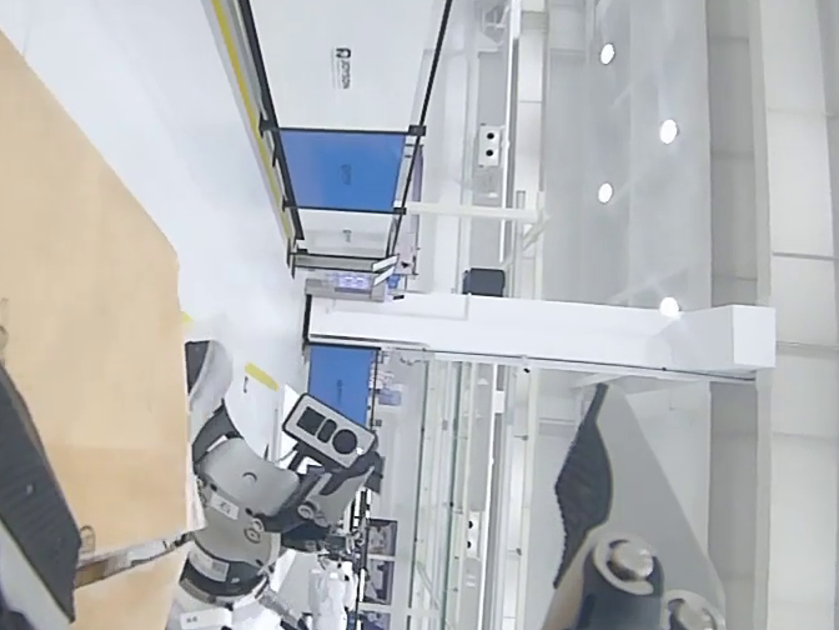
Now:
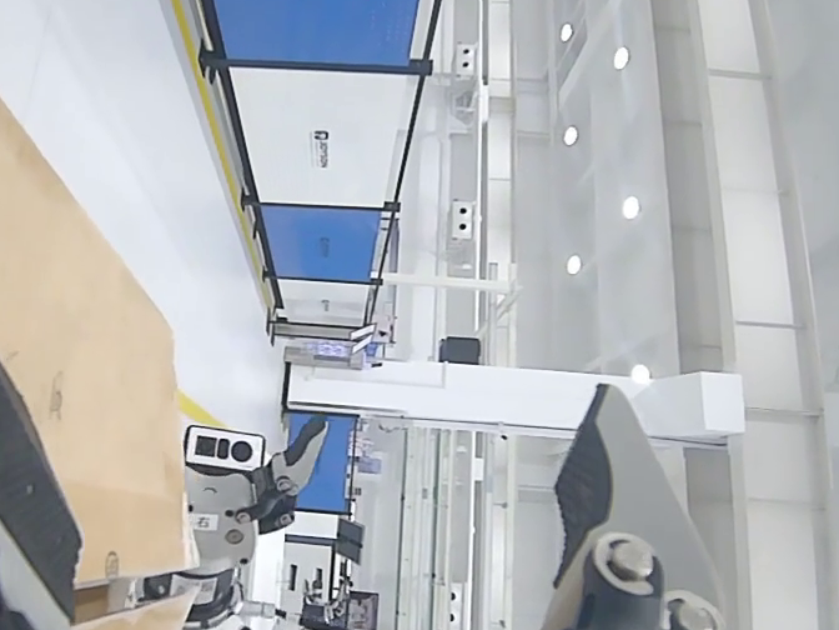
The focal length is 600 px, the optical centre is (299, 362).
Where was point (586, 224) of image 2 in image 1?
[620, 149]
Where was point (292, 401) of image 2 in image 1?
[313, 334]
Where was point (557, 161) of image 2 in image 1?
[592, 82]
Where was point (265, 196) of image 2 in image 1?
[284, 121]
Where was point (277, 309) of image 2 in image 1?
[297, 240]
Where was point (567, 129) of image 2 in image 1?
[604, 46]
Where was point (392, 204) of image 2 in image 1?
[417, 128]
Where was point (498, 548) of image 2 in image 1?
[517, 479]
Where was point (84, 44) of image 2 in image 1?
out of view
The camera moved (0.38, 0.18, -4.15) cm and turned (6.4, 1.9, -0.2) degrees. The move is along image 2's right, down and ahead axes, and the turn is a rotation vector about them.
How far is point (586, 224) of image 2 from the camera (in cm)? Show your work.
In image 1: (620, 149)
Lens distortion: small
With the camera's turn undone = (620, 149) rotated by (-6.4, -1.9, 0.2) degrees = (586, 226)
Disparity in y = 226 - 224 = 2 px, too small to triangulate
Depth by eye ≈ 681.4 cm
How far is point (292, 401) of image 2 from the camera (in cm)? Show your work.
In image 1: (313, 334)
Lens distortion: small
With the camera's turn undone = (313, 334) rotated by (-6.4, -1.9, 0.2) degrees = (293, 401)
Disparity in x = 293 - 292 = 1 px, too small to triangulate
Depth by eye ≈ 686.4 cm
